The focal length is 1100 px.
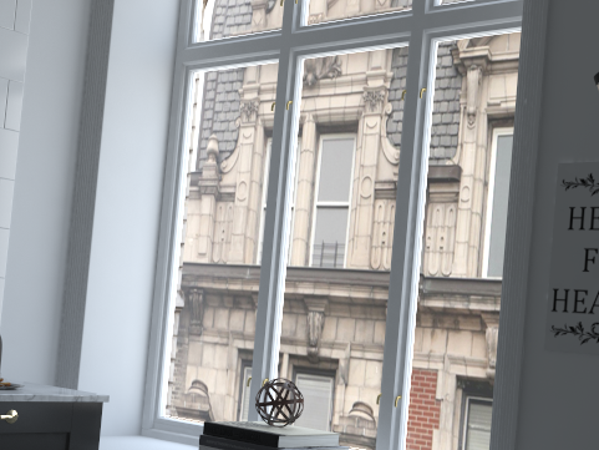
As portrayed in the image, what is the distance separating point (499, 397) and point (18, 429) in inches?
53.4

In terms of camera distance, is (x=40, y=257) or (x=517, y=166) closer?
(x=517, y=166)

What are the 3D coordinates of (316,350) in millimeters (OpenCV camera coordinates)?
(58, 414, 3621)

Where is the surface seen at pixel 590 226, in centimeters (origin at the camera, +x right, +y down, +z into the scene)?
(69, 0, 260)

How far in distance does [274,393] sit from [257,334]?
21 cm

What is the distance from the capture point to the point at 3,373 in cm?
380

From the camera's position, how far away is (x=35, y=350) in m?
3.89

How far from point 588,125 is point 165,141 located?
77.5 inches

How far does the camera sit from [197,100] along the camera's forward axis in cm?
418

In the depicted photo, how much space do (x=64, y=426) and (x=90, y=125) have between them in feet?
4.01

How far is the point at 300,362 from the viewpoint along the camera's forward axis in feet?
12.0

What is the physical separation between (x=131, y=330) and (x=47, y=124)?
2.61 ft

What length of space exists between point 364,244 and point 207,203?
777mm

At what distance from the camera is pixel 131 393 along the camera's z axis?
4.08m

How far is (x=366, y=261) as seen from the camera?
11.6 feet

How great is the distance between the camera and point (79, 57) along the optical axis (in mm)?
4030

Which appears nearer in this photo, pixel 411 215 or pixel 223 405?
pixel 411 215

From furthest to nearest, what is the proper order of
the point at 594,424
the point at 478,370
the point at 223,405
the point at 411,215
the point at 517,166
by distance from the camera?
the point at 223,405 > the point at 411,215 > the point at 478,370 > the point at 517,166 > the point at 594,424

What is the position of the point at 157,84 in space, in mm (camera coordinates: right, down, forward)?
(-524, -520, 4173)

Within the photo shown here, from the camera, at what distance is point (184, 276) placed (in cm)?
411

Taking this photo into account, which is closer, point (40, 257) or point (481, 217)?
point (481, 217)

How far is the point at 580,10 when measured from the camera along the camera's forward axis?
270 centimetres

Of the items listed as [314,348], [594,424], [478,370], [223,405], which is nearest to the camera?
[594,424]
